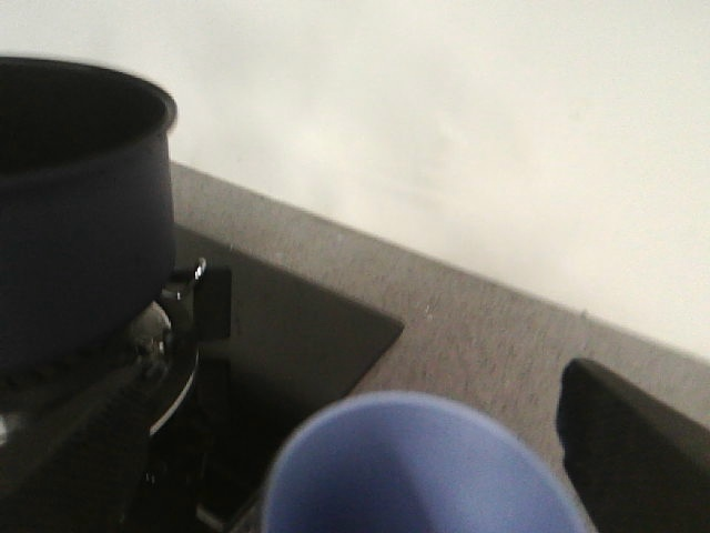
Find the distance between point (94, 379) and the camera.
26.5 cm.
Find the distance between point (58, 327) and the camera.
21.3 cm.
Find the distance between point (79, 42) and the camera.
58.3 cm.
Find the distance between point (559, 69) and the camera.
35.0 cm.
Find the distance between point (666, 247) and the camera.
36.0 cm.
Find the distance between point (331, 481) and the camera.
16.2 cm.
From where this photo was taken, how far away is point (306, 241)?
45.9 cm.
